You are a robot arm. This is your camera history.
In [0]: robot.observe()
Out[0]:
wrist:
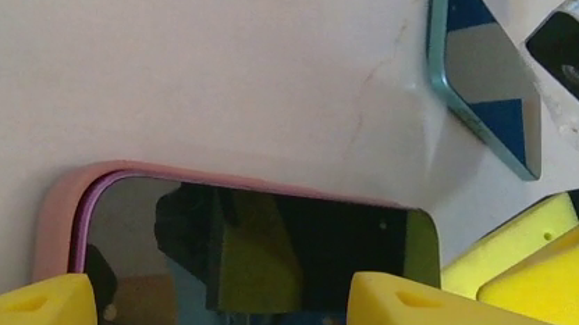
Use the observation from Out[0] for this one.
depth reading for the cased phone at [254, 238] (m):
0.138
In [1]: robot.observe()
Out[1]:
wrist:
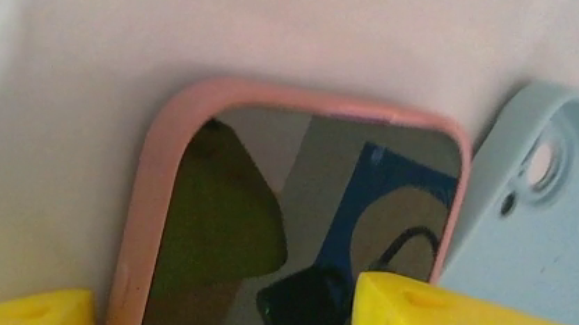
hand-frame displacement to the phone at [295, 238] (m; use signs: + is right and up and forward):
0.014, 0.004, 0.011
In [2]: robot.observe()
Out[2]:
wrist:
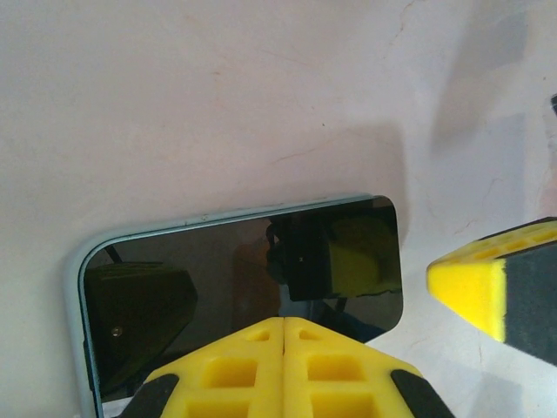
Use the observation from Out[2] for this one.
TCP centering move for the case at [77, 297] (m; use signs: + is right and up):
-0.065, 0.000
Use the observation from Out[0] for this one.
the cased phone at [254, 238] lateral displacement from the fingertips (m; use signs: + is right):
0.009
